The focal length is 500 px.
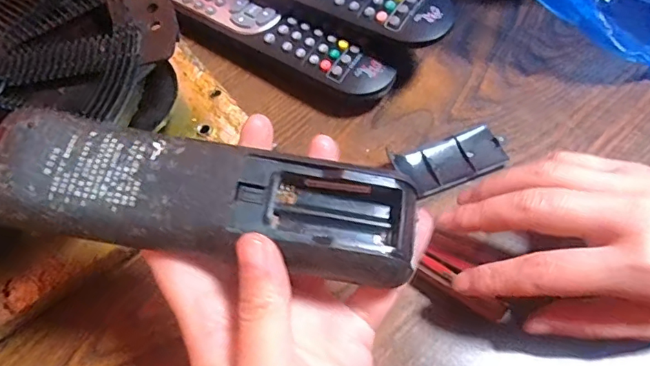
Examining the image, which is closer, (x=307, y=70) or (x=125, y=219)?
(x=125, y=219)

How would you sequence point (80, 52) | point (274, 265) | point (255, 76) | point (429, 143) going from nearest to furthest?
point (274, 265)
point (80, 52)
point (429, 143)
point (255, 76)

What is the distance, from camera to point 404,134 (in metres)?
0.31

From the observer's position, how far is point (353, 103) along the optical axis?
1.014 ft

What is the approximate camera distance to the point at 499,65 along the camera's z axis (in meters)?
0.33

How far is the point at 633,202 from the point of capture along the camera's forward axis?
0.20 meters

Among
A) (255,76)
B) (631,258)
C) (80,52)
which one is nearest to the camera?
(631,258)

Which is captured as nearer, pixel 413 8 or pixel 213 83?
pixel 413 8

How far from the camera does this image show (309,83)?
315mm

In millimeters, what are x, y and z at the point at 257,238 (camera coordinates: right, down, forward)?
(-22, 18, 167)

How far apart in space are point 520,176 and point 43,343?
0.810 ft

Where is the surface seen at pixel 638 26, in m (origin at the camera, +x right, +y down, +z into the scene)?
(0.205, -0.102, 0.324)

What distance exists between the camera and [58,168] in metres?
0.18

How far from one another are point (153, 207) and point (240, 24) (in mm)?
192

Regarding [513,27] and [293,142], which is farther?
[513,27]

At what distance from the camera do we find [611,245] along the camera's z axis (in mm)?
200

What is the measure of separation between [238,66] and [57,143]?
17.9cm

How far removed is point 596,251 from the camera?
0.20 metres

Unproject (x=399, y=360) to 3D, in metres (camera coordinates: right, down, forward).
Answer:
(0.037, 0.088, 0.248)

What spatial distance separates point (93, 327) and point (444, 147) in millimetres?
215

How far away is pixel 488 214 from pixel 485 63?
0.493ft

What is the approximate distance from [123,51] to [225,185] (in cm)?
13.4

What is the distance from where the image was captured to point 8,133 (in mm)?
179
